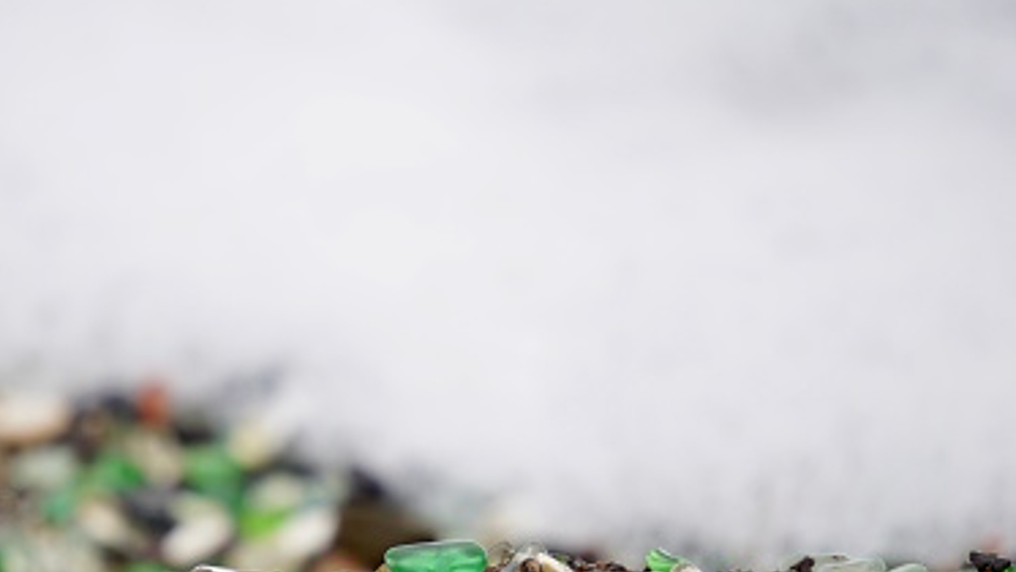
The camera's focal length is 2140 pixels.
**Question:** Distance of the green sea glass piece @ [437, 562] from the lens? [millimeters] Answer in JSON.
**Answer:** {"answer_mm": 349}

